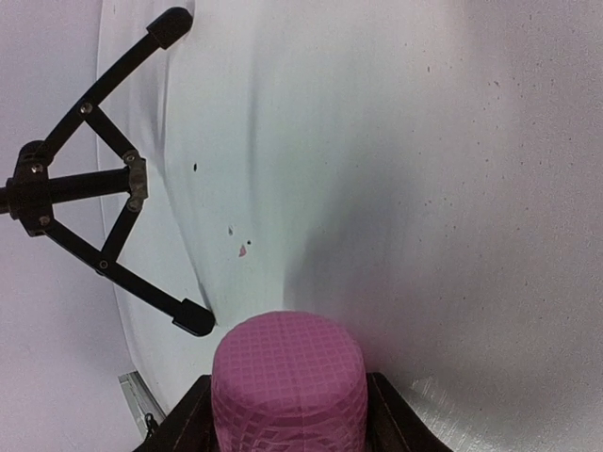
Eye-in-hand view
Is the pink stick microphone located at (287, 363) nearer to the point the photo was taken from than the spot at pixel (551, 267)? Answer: No.
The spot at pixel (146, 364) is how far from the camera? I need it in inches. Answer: It's 14.9 inches away.
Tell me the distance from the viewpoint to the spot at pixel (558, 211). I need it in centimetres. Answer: Around 5.0 centimetres.
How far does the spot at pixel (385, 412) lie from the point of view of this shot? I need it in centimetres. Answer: Roughly 7.2 centimetres from the viewpoint.
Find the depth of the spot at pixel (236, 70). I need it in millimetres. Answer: It's roughly 116 millimetres from the lens.
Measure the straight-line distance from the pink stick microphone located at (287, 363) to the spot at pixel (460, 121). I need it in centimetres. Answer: Somewhere around 6.8 centimetres.
